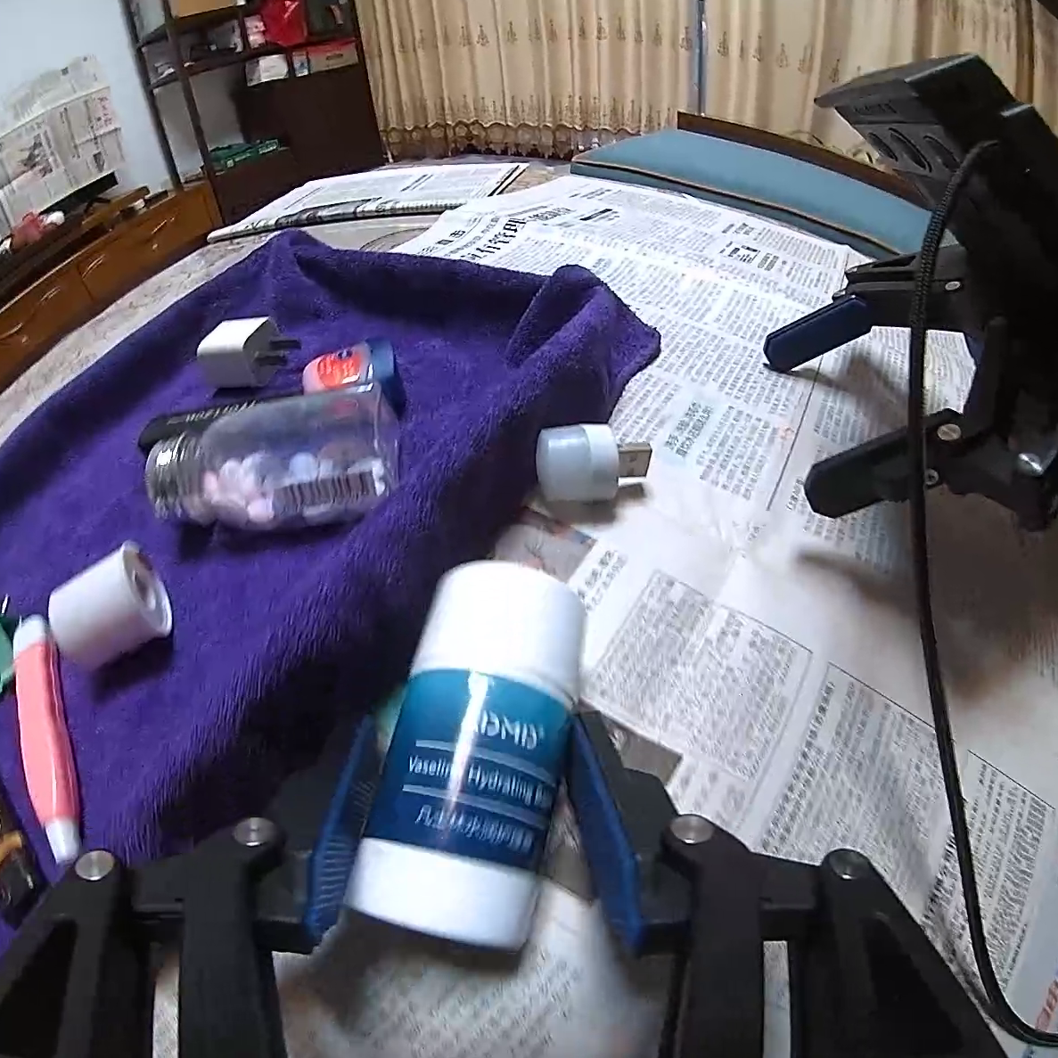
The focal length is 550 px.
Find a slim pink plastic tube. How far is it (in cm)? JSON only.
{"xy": [50, 775], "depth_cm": 11.4}
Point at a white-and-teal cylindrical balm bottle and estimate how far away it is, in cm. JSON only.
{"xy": [456, 832], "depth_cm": 8.5}
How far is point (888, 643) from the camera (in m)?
0.129
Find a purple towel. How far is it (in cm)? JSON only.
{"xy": [292, 630], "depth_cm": 10.9}
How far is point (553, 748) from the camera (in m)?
0.102
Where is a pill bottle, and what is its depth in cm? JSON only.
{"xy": [292, 461], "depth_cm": 15.3}
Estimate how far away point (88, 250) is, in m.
1.257
